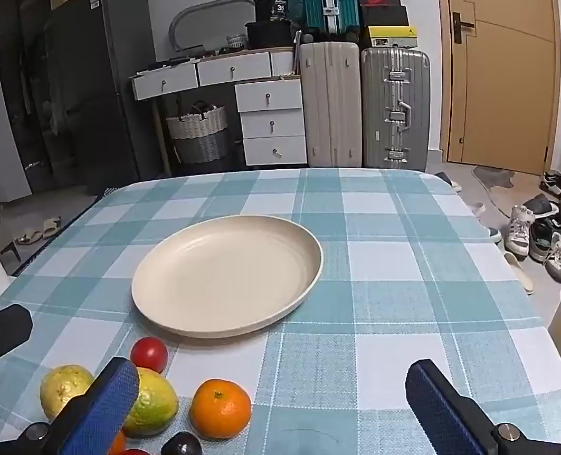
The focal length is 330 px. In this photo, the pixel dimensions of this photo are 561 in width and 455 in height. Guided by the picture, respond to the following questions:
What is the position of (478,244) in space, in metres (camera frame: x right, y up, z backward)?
(0.265, -0.015, -0.376)

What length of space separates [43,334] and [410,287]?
42.2 centimetres

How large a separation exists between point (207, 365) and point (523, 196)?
2111 mm

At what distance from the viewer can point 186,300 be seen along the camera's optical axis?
32.0cm

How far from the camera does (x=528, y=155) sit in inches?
81.00

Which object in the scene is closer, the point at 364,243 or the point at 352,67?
the point at 364,243

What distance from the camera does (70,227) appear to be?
1.789ft

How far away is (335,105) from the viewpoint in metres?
1.680

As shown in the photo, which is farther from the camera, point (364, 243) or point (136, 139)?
point (136, 139)

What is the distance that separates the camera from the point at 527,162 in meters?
2.089

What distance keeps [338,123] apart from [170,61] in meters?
1.058

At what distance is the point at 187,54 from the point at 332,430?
7.628 feet

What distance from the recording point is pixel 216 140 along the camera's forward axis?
1.915m

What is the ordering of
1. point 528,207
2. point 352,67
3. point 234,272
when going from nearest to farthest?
point 234,272
point 528,207
point 352,67

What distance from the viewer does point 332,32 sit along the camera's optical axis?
151.4 cm

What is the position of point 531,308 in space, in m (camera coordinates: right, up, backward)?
(0.273, -0.076, -0.264)

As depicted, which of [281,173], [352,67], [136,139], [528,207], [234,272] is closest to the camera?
[234,272]

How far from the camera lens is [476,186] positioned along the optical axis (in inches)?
67.97

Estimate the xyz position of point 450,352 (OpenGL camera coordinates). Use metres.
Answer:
(0.149, -0.103, -0.237)

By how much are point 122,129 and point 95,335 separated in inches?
74.92

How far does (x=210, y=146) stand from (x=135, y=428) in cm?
187.2

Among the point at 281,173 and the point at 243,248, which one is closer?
the point at 243,248

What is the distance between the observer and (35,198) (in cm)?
228.1
